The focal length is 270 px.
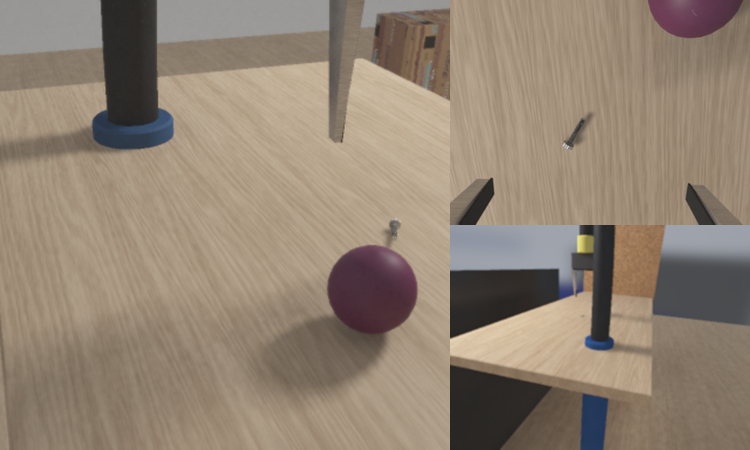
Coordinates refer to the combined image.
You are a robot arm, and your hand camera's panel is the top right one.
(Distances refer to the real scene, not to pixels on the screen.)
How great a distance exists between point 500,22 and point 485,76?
0.042 metres

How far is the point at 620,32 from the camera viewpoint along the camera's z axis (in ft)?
0.644

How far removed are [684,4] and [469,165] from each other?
0.199 metres

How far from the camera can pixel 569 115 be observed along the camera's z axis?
212 millimetres

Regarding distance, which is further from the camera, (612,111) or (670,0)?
(612,111)

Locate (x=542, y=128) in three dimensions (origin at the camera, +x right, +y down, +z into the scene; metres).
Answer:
(-0.047, 0.013, 0.214)

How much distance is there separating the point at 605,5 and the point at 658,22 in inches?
1.74

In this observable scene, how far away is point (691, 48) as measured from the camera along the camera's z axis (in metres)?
0.202

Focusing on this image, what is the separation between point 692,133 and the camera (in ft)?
0.726

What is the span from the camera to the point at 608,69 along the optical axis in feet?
0.667

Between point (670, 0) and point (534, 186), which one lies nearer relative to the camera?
point (670, 0)

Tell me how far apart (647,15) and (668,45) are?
0.027 m

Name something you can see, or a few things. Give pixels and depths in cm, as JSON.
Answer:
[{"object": "bolt", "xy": [573, 135], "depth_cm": 21.0}]

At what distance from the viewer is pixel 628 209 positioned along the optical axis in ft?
0.783

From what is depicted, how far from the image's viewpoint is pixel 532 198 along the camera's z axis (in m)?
0.231

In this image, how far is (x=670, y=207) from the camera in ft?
0.787

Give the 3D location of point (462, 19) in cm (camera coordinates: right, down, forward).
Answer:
(-9.9, -6.6, 18.8)

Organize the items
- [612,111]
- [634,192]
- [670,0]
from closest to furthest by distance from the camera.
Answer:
[670,0]
[612,111]
[634,192]
